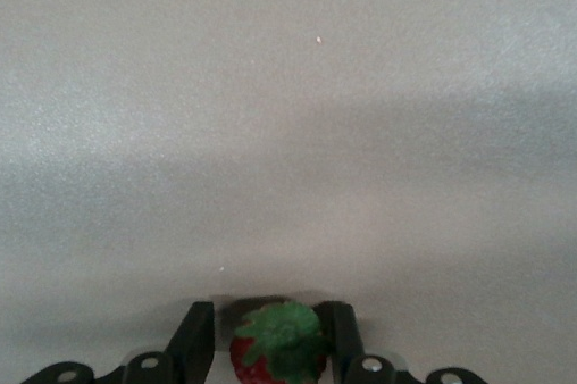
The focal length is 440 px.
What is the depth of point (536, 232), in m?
0.148
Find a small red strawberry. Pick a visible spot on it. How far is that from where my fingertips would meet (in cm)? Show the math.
Where the fingertips would meet: pixel (271, 344), depth ≈ 16.4 cm
Small red strawberry: pixel (278, 349), depth ≈ 13.7 cm
Ahead = object depth - fingertip depth = 13.7 - 16.4 = -2.7 cm
Right of the fingertips ≈ 0.4 cm
Down from the fingertips ≈ -0.9 cm
Straight-line distance = √(ahead² + right² + down²) = √((-2.7)² + 0.4² + (-0.9)²) = 2.9 cm
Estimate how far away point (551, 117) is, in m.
0.145
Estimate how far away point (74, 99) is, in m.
0.154
